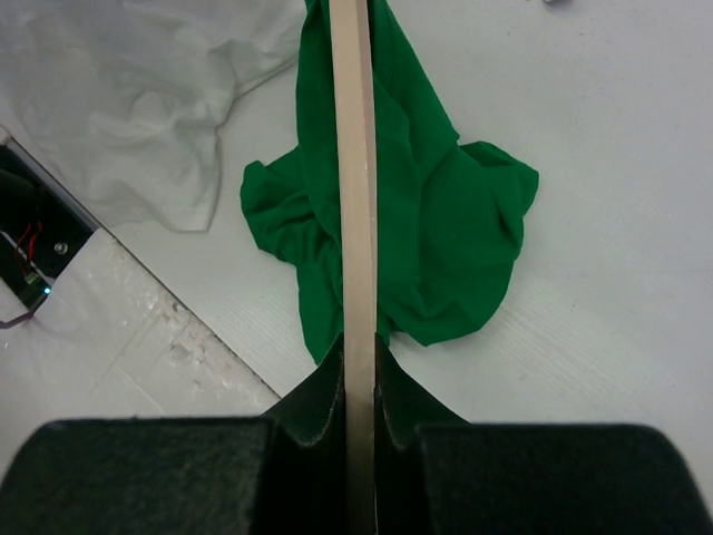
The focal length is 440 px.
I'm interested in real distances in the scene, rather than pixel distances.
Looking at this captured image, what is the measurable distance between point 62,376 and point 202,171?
0.880 ft

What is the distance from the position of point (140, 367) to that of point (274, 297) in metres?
0.159

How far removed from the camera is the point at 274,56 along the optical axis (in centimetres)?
48.8

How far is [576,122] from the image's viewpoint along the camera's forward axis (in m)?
0.432

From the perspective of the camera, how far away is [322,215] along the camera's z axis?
1.231ft

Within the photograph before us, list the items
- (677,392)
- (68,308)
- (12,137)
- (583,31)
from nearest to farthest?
1. (677,392)
2. (583,31)
3. (68,308)
4. (12,137)

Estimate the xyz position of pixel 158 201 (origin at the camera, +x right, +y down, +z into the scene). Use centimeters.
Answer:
(-22.1, -7.8, 46.7)

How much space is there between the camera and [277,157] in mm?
483

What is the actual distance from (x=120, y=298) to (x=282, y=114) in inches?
10.65

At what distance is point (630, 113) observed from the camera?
0.424 metres

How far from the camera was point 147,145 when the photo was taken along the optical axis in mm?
447

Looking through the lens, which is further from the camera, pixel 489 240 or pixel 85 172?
pixel 85 172

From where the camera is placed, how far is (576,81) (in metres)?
0.441

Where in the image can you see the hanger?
(354, 168)

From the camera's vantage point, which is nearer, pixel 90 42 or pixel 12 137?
pixel 90 42

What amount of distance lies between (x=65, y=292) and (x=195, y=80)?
27.7 centimetres

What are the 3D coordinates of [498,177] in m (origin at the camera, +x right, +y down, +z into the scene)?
(0.118, -0.086, 0.387)

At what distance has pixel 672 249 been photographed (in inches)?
15.41

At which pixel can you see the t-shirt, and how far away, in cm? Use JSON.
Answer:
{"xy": [446, 223], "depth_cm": 38.2}
